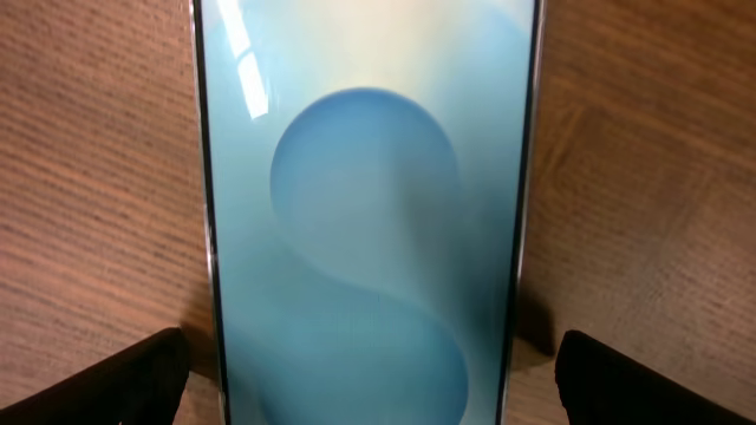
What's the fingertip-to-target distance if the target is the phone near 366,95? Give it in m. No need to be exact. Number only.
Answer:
0.06
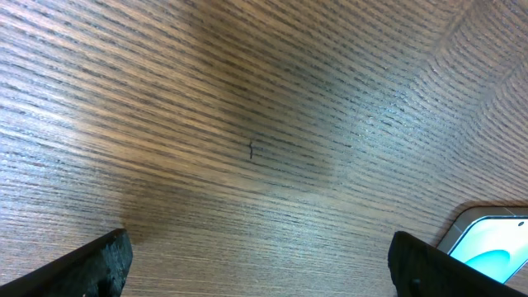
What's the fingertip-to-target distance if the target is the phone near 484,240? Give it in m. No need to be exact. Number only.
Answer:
0.13
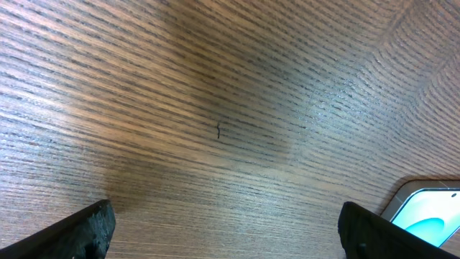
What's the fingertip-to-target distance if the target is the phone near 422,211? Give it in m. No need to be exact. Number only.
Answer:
0.13
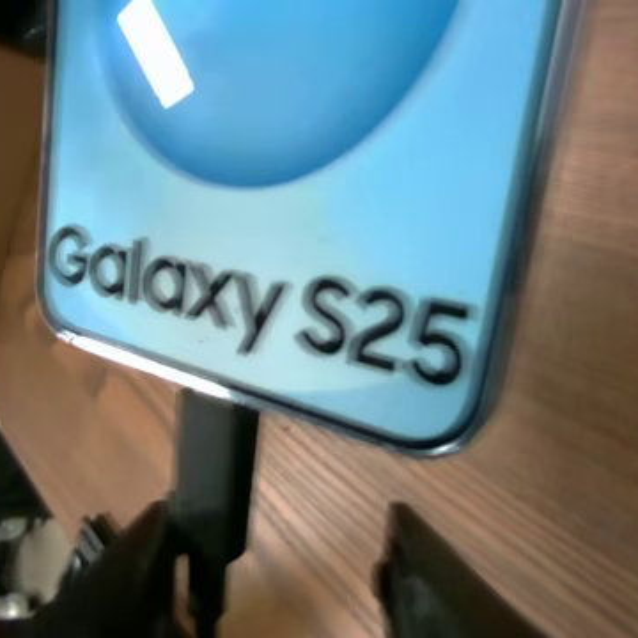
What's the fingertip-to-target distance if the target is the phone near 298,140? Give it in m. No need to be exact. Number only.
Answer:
0.06
